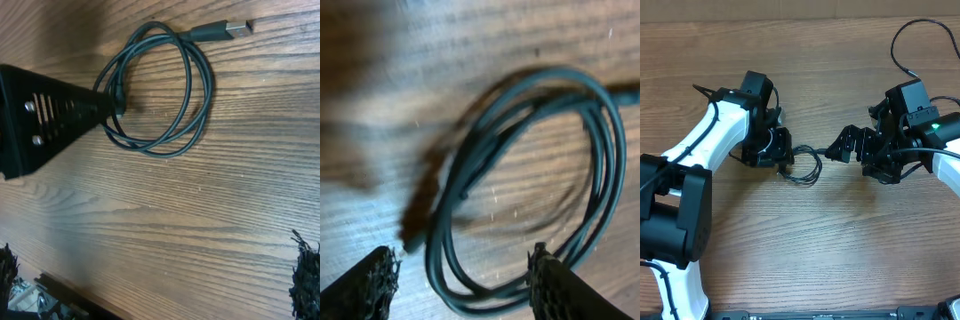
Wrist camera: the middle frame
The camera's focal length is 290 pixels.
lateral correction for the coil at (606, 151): Right
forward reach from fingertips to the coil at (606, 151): 5.4 cm
